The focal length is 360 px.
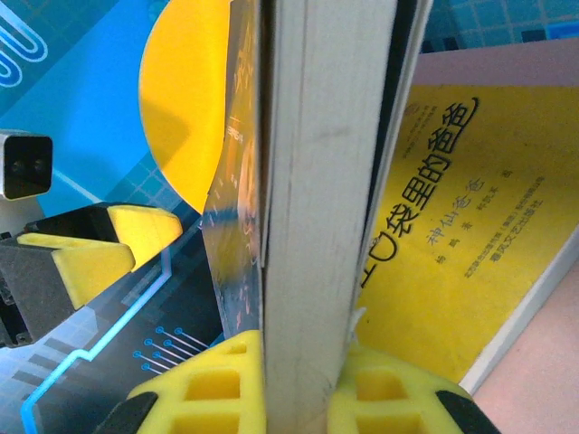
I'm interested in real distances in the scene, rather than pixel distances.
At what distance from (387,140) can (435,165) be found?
12.7cm

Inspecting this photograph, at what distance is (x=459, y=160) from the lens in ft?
0.516

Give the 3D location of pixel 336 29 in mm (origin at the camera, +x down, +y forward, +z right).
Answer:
(-23, 43, 6)

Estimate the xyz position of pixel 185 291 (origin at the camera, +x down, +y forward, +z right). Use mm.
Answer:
(158, 786, -233)

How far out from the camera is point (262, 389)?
62 millimetres

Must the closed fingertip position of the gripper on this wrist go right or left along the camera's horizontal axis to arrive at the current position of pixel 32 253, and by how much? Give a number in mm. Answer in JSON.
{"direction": "left", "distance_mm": 140}

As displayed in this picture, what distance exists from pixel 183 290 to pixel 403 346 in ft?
2.374

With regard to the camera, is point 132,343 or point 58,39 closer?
point 58,39

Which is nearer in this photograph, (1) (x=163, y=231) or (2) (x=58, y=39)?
(1) (x=163, y=231)

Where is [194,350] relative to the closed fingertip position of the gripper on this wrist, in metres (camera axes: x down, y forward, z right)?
(0.278, 0.757, -0.235)

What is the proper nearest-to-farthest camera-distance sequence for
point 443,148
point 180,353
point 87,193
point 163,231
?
point 443,148 < point 163,231 < point 87,193 < point 180,353

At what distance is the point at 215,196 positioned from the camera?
23.6cm

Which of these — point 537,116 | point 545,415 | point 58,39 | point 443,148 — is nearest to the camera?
point 545,415

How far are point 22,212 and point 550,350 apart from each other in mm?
314

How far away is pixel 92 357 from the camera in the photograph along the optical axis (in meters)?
0.744

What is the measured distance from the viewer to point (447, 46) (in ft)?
1.598

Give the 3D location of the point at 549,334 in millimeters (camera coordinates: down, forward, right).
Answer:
(36, 110, 81)

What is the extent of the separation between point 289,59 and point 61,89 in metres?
0.664

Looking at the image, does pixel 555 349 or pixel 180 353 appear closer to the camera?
pixel 555 349

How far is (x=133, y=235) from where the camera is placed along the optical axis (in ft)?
0.956

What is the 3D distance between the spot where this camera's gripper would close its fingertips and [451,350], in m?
0.055

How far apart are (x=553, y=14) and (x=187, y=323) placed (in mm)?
816

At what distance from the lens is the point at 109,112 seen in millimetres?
603

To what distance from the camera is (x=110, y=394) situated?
792 mm

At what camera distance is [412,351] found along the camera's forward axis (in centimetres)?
12.1

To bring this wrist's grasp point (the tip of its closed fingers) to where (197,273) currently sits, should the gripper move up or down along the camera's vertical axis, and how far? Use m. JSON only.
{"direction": "down", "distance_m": 0.082}

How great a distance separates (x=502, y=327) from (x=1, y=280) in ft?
0.797
